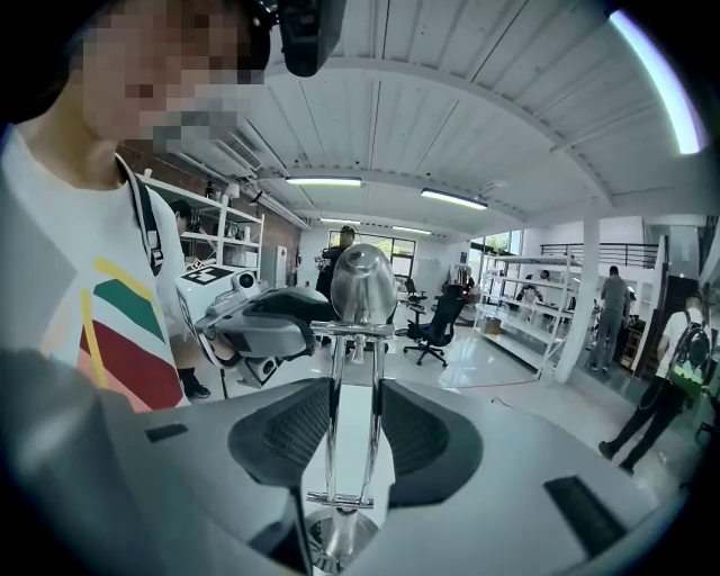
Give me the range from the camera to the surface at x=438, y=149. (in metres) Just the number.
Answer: 1.645
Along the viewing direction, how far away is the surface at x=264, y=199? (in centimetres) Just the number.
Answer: 285.6
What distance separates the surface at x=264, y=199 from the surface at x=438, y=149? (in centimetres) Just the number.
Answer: 307.4
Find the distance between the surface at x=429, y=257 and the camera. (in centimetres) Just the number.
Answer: 472.8
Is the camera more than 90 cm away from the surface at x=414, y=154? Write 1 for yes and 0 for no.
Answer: 1
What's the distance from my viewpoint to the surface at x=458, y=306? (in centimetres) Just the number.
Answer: 190.1
